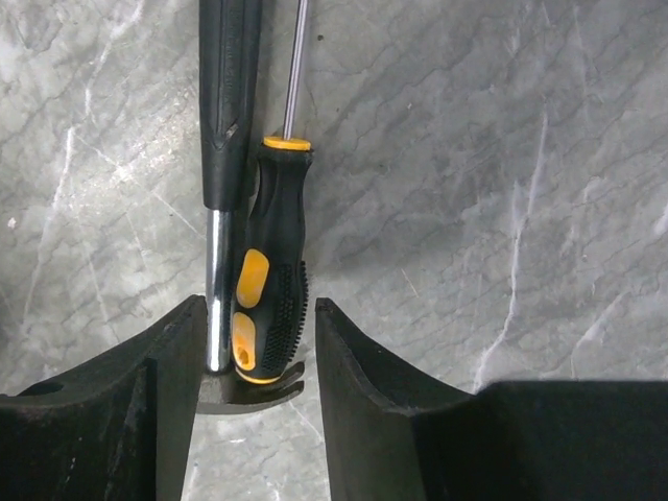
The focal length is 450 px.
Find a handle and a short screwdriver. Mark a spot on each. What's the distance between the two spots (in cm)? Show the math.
Handle: pixel (230, 21), depth ≈ 12.4 cm
Short screwdriver: pixel (272, 282), depth ≈ 14.3 cm
Gap in the image plane ≈ 7.4 cm
Depth gap = 14.3 - 12.4 = 1.9 cm
Distance = √(gap in the image plane² + depth gap²) = √(7.4² + 1.9²) = 7.6 cm
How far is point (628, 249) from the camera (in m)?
0.150
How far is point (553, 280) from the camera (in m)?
0.157
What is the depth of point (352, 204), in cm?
15.3
